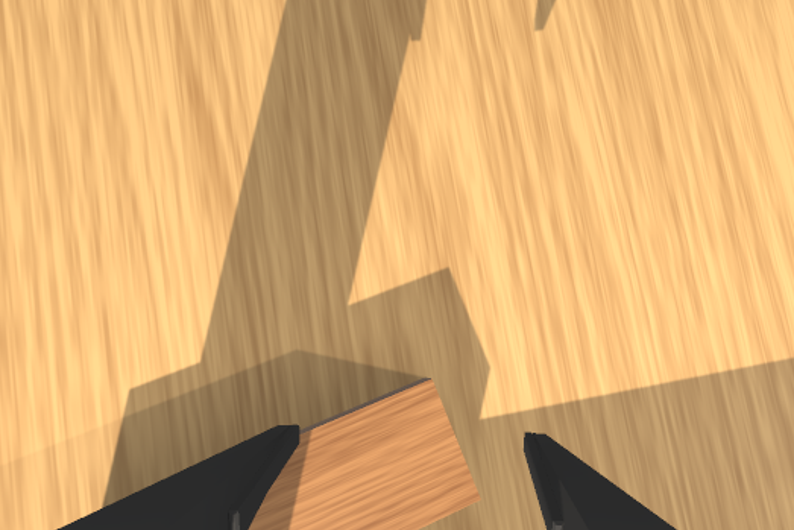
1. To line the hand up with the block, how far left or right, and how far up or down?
Left by 3.2 centimetres, then down by 5.8 centimetres.
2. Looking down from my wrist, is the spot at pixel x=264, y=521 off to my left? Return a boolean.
True
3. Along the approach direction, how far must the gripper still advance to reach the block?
6.5 centimetres.
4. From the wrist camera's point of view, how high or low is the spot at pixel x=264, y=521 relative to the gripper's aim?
Down by 6.5 centimetres.
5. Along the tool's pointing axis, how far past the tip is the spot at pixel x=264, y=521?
5.8 centimetres.
